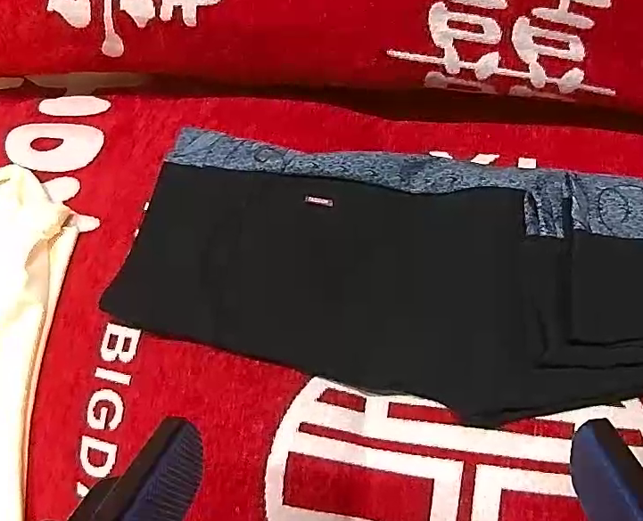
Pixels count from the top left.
1. What distance separates point (381, 132) from the camera?
20.3 inches
2. hey which is further back, point (20, 396) or point (342, 97)
Point (342, 97)
3. Which is nearest the camera out of point (85, 225) and point (578, 181)?
Point (578, 181)
4. Would you say point (591, 60) sits under 21 inches away from the camera?
Yes
5. Tell me how far into the scene point (135, 164) sits, measured from the camera.
20.3 inches
6. dist point (381, 132) to point (85, 225)?
11.7 inches
